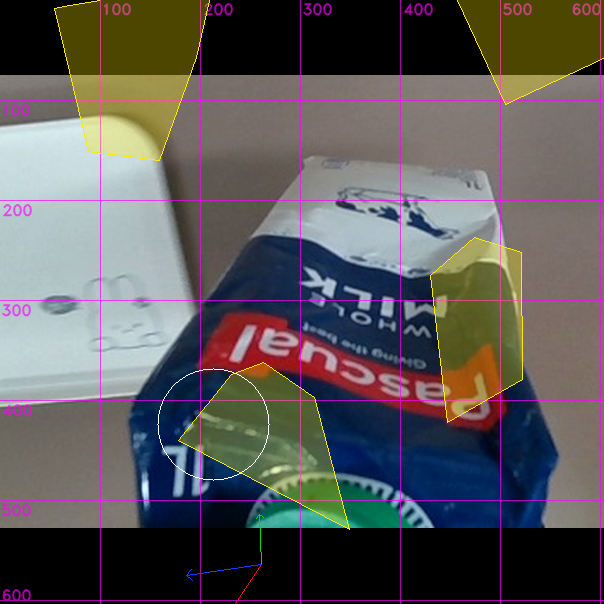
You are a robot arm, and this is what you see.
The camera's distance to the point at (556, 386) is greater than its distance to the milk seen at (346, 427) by 16.0 in.
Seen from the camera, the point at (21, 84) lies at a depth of 18.2 in.
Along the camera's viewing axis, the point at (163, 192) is 18.9 in out.
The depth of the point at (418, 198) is 9.3 in.
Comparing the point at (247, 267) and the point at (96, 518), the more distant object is the point at (96, 518).
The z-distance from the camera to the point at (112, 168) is 18.7 in.
